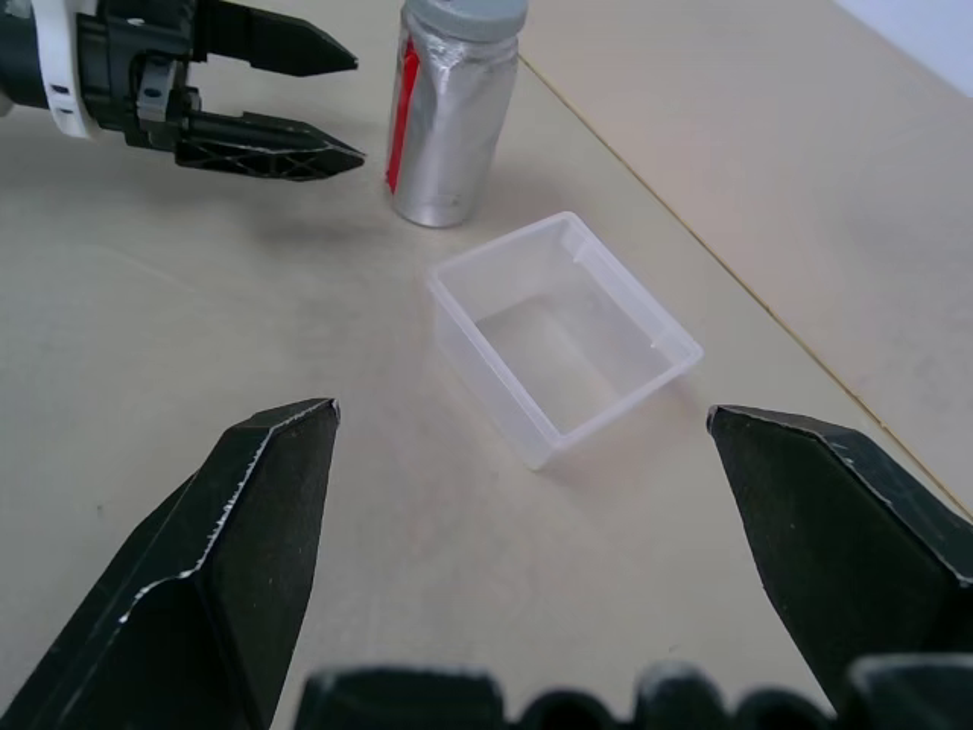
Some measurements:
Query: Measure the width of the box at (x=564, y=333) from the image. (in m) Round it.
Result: Roughly 0.09m.
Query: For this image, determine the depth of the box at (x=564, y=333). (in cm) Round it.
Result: Roughly 29cm.
